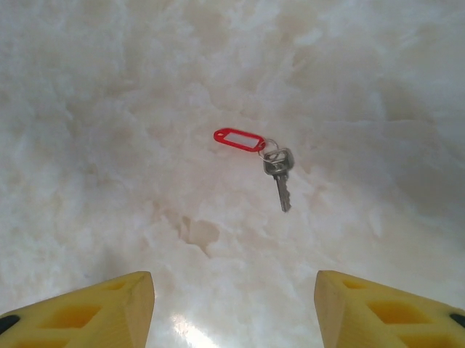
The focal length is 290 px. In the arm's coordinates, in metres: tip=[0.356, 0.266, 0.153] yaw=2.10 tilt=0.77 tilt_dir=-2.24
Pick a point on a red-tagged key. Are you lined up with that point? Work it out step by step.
Red-tagged key: pixel (278, 168)
Spot straight below the gripper: (292, 265)
Error right in the image ≈ -0.008 m
Error up in the image ≈ 0.080 m
Image right, in the arm's axes = (cos(yaw), sin(yaw)) = (cos(2.10), sin(2.10)) = (-0.505, 0.863)
Image up, in the arm's axes = (-sin(yaw), cos(yaw)) = (-0.863, -0.505)
Move = error right * image right + error up * image up = -0.008 * (-0.505, 0.863) + 0.080 * (-0.863, -0.505) = (-0.065, -0.047) m
Goal = tip + move = (0.356, 0.266) + (-0.065, -0.047) = (0.291, 0.219) m
Distance to move = sqrt((-0.065)^2 + (-0.047)^2) = 0.080 m
Lined up (within 0.02 m)? 0.080 >= 0.02, so no
